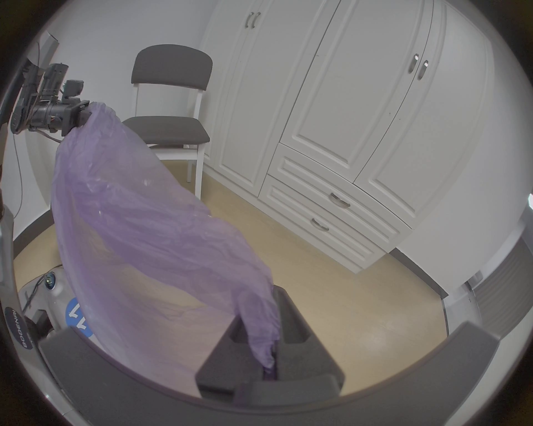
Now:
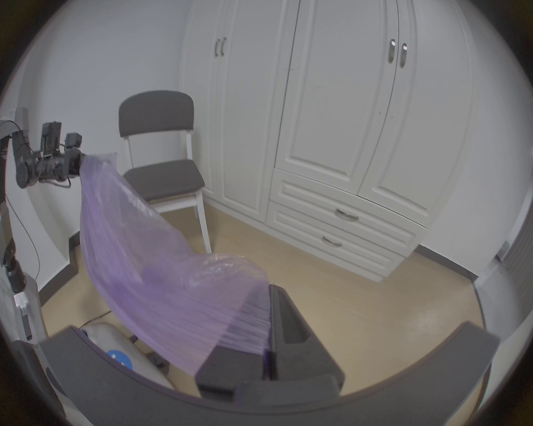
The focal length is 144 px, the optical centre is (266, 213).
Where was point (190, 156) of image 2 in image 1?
[196, 116]
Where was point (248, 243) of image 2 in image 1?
[237, 214]
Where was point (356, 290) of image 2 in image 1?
[335, 277]
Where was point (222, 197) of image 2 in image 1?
[219, 164]
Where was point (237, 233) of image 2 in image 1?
[227, 203]
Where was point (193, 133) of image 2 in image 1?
[204, 94]
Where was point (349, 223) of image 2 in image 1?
[340, 209]
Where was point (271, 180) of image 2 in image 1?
[272, 154]
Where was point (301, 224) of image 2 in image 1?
[294, 203]
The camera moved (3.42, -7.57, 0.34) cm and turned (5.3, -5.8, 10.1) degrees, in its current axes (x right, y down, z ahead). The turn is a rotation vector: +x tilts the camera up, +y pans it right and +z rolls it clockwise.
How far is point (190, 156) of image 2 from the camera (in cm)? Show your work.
Same point in image 1: (196, 116)
Lens distortion: too large to triangulate
Estimated depth ≈ 70.8 cm
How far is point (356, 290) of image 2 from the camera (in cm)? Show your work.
Same point in image 1: (335, 277)
Lens distortion: too large to triangulate
Estimated depth ≈ 65.2 cm
